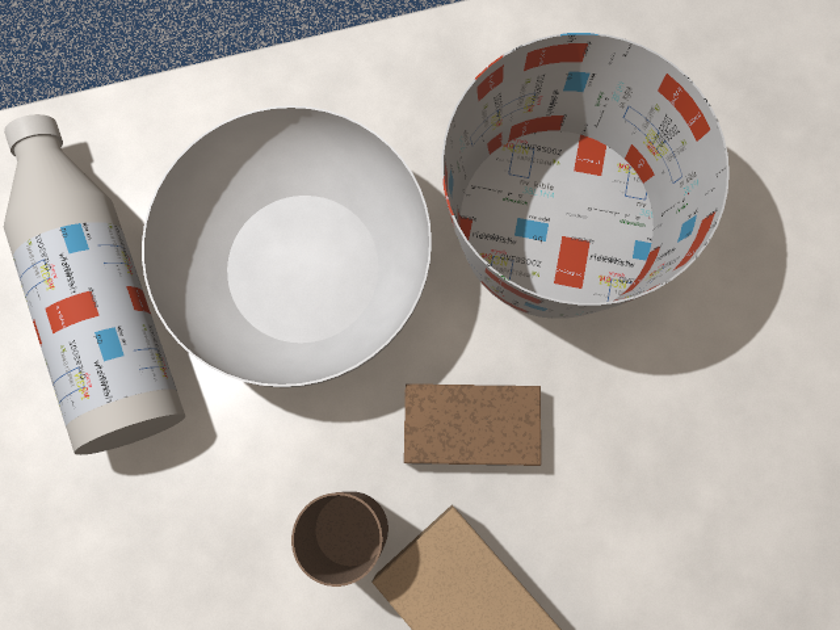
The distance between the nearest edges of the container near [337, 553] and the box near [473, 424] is 2.7 cm.
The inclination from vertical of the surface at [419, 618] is 90 deg.
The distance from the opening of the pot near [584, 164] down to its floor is 10.0 cm.
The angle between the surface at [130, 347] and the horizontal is 44 deg.
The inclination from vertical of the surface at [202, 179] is 24 deg.
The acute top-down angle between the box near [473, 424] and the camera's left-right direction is 1 deg.
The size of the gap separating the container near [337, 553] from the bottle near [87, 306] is 9.2 cm.
